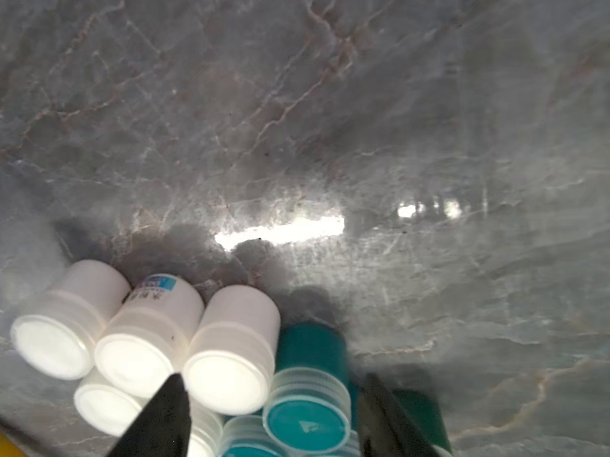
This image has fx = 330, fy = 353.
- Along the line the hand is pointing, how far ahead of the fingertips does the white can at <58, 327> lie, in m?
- ~0.027 metres
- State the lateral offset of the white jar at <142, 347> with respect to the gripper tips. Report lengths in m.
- 0.046 metres to the left
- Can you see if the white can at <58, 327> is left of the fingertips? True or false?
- True
